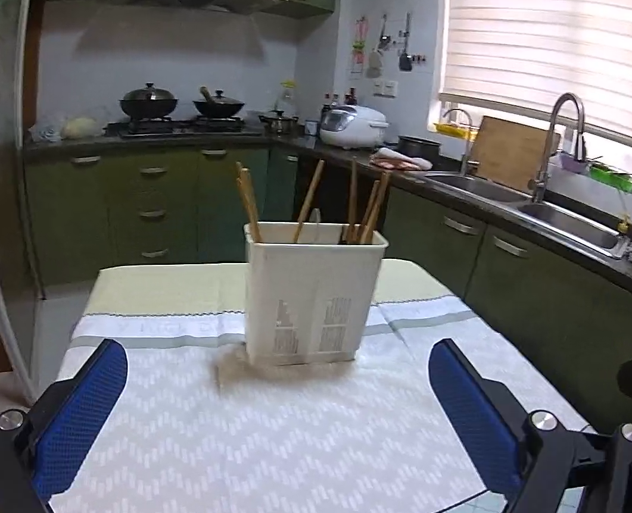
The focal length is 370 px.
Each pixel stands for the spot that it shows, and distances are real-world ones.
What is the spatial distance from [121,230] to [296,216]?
87.9 cm

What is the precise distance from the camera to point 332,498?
26.4 cm

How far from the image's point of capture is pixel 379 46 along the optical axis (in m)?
1.843

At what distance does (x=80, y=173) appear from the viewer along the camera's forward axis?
4.580 ft

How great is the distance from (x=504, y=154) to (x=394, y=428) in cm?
140.0

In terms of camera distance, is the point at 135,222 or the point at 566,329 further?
the point at 135,222

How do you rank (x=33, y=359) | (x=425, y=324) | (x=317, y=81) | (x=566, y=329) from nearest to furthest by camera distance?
(x=425, y=324)
(x=566, y=329)
(x=33, y=359)
(x=317, y=81)

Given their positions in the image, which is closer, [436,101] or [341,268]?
[341,268]

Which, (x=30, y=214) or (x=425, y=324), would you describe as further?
(x=30, y=214)

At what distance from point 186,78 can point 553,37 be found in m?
2.043

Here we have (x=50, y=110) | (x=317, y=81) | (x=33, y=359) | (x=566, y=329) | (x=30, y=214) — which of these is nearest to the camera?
(x=566, y=329)

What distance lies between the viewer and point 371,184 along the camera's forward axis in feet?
4.374

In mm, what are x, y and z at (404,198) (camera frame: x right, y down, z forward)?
(305, -195, 1220)

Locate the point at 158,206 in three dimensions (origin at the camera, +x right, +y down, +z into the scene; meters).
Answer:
(-0.778, -0.248, 1.693)

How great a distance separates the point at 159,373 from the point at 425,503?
0.308 meters

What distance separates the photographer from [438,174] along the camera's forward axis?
4.551ft

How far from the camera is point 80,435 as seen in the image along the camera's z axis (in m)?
0.071

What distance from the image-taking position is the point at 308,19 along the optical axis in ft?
7.078

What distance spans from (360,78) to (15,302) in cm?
211.8

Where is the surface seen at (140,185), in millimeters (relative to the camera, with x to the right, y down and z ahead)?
(-838, -340, 1592)

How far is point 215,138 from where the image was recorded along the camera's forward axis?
1.723m

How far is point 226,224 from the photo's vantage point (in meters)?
1.963

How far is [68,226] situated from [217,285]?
53.71 inches
